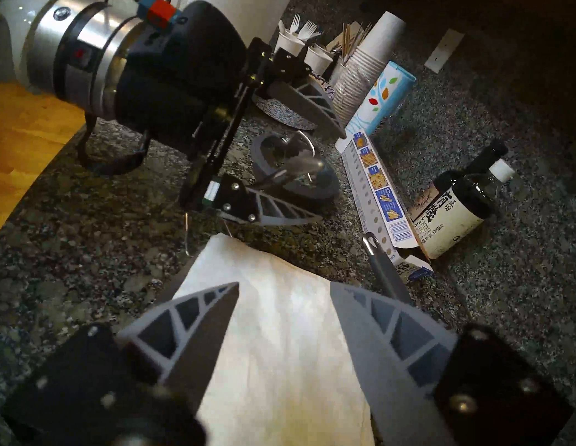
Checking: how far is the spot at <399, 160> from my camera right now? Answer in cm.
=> 66.0 cm
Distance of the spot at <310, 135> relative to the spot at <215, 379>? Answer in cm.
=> 53.8 cm
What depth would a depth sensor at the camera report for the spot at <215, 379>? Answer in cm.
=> 16.4 cm
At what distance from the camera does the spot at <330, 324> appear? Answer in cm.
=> 23.1 cm
